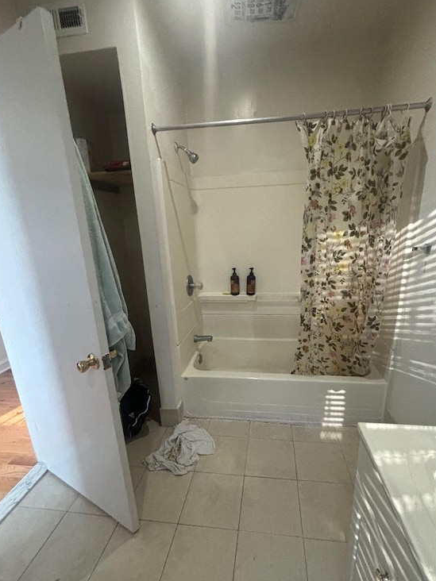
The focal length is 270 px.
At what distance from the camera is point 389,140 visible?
1420 millimetres

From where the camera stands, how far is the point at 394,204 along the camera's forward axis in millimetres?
1478

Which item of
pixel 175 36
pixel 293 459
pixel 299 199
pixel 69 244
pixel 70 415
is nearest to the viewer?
pixel 69 244

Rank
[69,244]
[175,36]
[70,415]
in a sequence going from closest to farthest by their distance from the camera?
[69,244], [70,415], [175,36]

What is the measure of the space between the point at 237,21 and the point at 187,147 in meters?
0.80

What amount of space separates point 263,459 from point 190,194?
1.97 meters

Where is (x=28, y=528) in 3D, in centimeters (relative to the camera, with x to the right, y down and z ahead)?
(-88, 112, 124)

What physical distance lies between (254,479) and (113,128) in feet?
8.71

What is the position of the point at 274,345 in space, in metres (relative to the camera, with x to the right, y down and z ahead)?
(0.50, 0.49, 2.29)

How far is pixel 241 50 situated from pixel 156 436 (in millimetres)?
2695

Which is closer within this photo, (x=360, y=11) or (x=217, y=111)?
(x=360, y=11)

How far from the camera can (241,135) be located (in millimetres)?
2176

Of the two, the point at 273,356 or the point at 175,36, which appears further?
the point at 273,356

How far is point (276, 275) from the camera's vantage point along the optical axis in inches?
90.9

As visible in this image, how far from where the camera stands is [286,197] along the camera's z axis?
7.14 feet

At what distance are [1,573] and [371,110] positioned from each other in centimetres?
270

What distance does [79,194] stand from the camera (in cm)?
89

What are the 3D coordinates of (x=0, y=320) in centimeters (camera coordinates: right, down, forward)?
(-100, 14, 128)

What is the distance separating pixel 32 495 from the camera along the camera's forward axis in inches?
55.1

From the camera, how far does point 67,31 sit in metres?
1.43

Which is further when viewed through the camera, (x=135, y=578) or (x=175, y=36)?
(x=175, y=36)

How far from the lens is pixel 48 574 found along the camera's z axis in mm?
1049

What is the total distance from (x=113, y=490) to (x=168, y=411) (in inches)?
26.2
